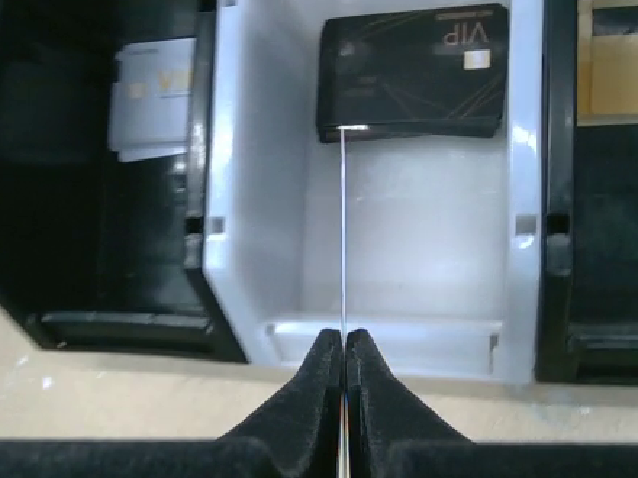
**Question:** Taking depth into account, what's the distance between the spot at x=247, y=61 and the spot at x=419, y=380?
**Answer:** Straight line: 15.7cm.

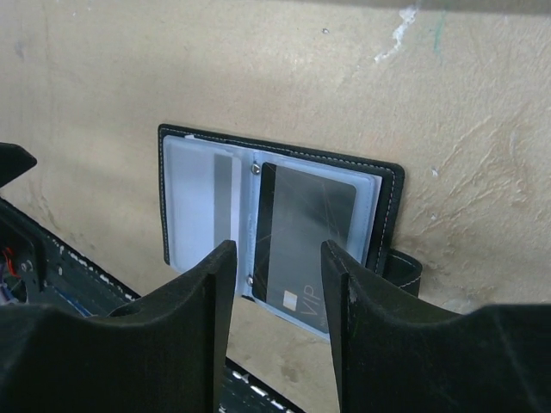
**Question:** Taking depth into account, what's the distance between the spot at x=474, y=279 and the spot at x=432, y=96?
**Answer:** Straight line: 7.9cm.

